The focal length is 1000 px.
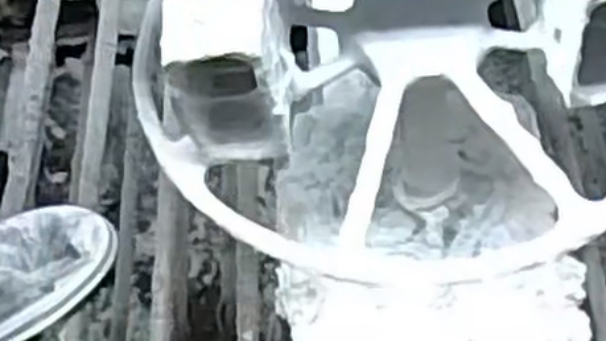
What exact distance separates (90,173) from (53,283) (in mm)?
117

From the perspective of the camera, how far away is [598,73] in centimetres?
46.7

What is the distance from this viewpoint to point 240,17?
0.407 meters

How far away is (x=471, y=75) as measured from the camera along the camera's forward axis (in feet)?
1.548

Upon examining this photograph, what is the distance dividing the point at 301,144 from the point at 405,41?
0.803 feet

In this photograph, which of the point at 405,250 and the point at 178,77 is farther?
the point at 405,250

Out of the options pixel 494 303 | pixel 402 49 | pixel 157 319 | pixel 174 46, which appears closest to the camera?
pixel 174 46

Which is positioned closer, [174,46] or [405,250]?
[174,46]

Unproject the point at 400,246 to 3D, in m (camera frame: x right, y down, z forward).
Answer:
(0.061, 0.047, 0.623)

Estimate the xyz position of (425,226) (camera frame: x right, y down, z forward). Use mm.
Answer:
(76, 34, 613)

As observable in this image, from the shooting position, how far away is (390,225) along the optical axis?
2.052ft

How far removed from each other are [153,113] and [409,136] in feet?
0.583

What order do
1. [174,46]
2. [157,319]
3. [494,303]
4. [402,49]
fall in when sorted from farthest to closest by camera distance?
[157,319] → [494,303] → [402,49] → [174,46]

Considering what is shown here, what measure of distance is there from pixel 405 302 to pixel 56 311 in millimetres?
294

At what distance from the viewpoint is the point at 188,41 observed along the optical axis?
404mm

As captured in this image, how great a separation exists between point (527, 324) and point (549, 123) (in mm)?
248

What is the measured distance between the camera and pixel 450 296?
2.000 feet

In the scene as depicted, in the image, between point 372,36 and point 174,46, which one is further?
point 372,36

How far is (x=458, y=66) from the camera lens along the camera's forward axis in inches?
18.64

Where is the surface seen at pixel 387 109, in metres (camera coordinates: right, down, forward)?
(0.041, -0.029, 0.474)

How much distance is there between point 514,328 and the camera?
0.593 m

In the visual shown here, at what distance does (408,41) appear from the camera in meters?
0.476

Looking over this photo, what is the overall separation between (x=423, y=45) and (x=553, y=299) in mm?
220
